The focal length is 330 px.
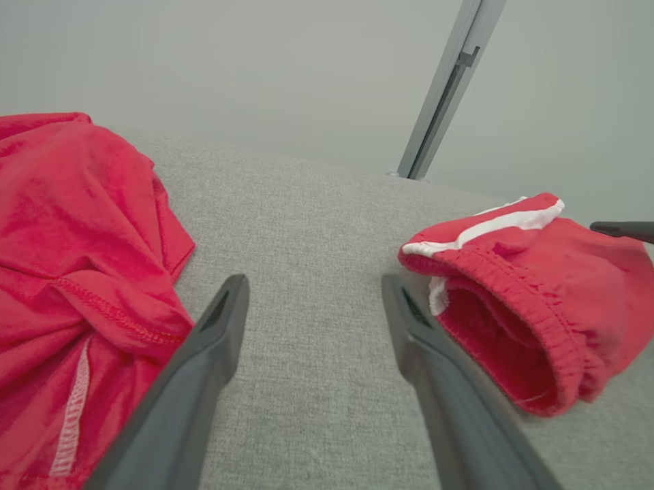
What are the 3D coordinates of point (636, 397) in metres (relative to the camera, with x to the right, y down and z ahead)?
(0.191, 0.094, 0.195)

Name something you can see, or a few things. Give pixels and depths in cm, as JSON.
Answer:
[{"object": "metal post", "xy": [445, 88], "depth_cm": 66.1}]

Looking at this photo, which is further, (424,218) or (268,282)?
(424,218)

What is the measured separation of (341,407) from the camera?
15.2 cm

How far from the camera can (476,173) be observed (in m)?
0.75

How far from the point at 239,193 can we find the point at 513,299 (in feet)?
0.71

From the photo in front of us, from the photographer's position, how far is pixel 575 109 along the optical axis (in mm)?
669

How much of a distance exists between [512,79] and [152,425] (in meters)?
0.77

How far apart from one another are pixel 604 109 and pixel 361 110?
0.49 meters

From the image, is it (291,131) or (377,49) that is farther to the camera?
(291,131)

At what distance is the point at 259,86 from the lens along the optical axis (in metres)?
0.63

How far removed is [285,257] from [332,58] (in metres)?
0.52

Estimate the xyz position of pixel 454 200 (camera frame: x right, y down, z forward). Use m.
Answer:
(0.142, -0.050, 0.379)

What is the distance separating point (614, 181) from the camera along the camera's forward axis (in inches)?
30.19

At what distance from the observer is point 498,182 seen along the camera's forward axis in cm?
76.8

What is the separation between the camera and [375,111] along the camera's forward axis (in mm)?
668

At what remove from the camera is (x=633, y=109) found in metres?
0.67

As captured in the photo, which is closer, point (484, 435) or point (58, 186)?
point (484, 435)
